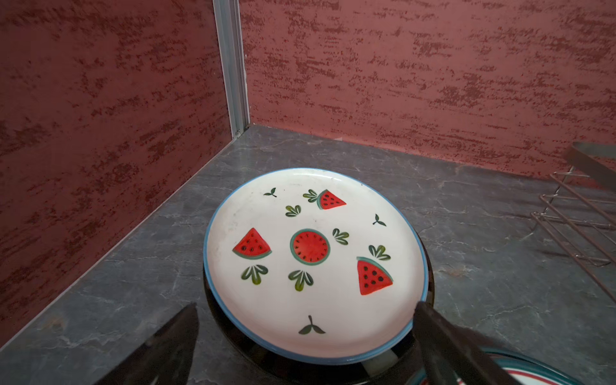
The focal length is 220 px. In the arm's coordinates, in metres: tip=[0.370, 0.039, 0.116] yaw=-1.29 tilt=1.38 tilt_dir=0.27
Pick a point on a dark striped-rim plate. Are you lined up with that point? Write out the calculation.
Dark striped-rim plate: pixel (286, 371)
Going straight down, the gripper lands at: (295, 376)
Gap right in the image ≈ -0.006 m
Gap up in the image ≈ 0.002 m
Image right, in the arm's axes = (cos(yaw), sin(yaw)) = (cos(-1.29), sin(-1.29)) = (0.277, -0.961)
Image up, in the arm's axes = (-sin(yaw), cos(yaw)) = (0.961, 0.277)
Move = gap right · image right + gap up · image up = -0.006 · (0.277, -0.961) + 0.002 · (0.961, 0.277) = (0.000, 0.006) m
Target = tip + move = (0.370, 0.039) + (0.000, 0.006) = (0.370, 0.045) m
Length of the move = √(0.000² + 0.006²) = 0.006 m
Lined up (within 0.02 m)? 0.006 < 0.02, so yes
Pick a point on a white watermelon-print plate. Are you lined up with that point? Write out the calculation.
White watermelon-print plate: pixel (313, 213)
Going straight down, the gripper lands at: (295, 376)
Gap right in the image ≈ 0.017 m
Gap up in the image ≈ 0.140 m
Image right, in the arm's axes = (cos(yaw), sin(yaw)) = (cos(-1.29), sin(-1.29)) = (0.277, -0.961)
Image up, in the arm's axes = (-sin(yaw), cos(yaw)) = (0.961, 0.277)
Move = gap right · image right + gap up · image up = 0.017 · (0.277, -0.961) + 0.140 · (0.961, 0.277) = (0.139, 0.022) m
Target = tip + move = (0.370, 0.039) + (0.139, 0.022) = (0.509, 0.061) m
Length of the move = √(0.139² + 0.022²) = 0.141 m
Lined up (within 0.02 m)? 0.141 ≥ 0.02, so no
